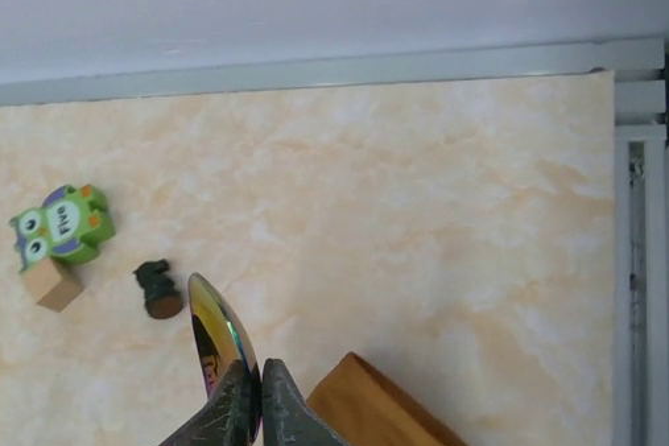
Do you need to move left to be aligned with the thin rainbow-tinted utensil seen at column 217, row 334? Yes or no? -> yes
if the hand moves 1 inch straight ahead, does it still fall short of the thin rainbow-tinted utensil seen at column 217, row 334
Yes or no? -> no
